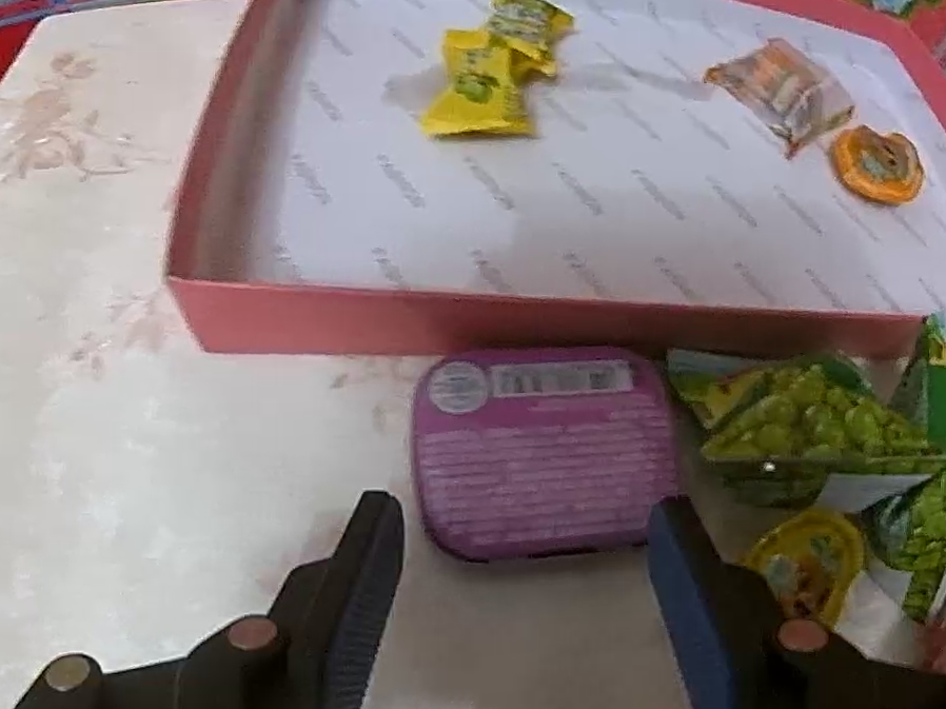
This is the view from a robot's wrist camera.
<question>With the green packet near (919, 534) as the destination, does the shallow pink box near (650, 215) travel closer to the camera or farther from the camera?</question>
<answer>closer</answer>
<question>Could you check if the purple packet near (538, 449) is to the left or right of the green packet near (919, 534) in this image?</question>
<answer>left</answer>
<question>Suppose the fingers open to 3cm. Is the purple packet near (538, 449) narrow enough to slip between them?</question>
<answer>no</answer>
